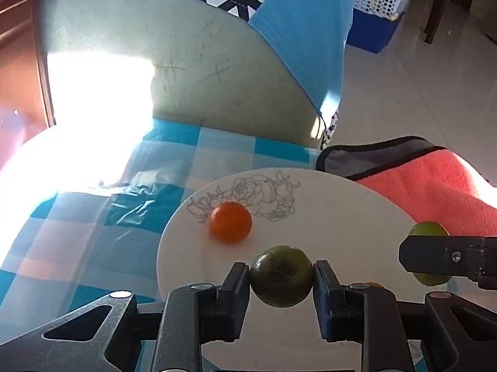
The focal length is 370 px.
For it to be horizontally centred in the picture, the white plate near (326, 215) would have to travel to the left.
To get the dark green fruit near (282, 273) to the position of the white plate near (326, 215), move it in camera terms 35 millimeters right, 7 millimeters up and 165 millimeters forward.
